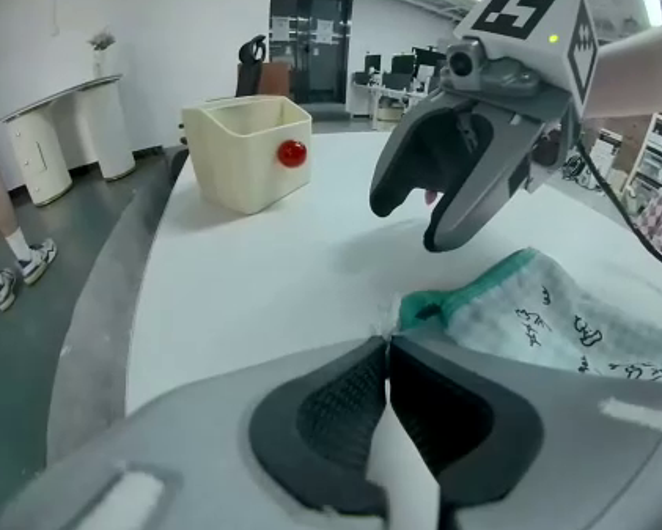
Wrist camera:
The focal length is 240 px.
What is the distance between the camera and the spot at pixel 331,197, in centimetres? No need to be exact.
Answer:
28 centimeters
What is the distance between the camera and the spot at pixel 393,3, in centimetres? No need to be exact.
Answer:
280 centimeters
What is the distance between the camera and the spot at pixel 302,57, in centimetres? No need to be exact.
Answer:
343 centimeters
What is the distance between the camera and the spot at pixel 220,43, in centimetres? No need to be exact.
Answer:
143 centimeters
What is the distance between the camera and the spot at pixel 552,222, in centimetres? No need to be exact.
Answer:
23 centimeters
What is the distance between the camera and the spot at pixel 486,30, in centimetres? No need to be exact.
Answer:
8 centimeters
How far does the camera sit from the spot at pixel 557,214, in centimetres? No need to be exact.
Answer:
24 centimeters
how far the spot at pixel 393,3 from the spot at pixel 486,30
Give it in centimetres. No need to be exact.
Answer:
565 centimeters
